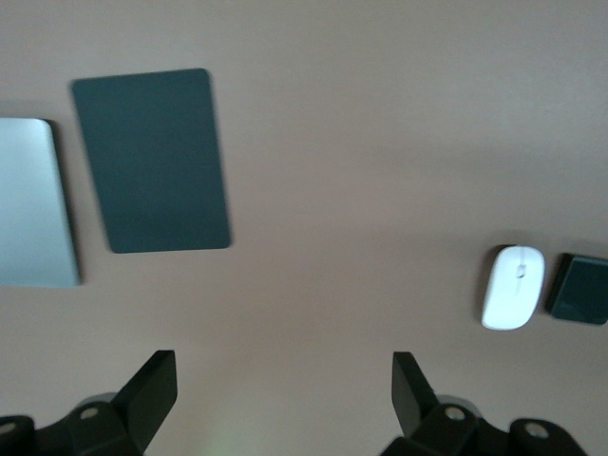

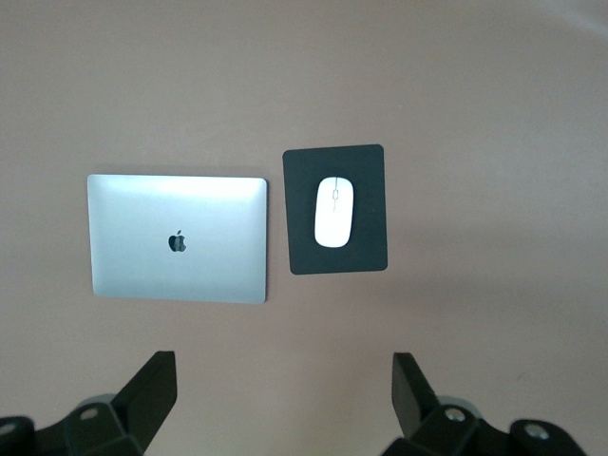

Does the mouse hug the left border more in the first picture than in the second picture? no
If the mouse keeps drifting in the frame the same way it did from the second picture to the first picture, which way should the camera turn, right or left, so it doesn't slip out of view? right
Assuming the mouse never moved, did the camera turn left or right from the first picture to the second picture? right
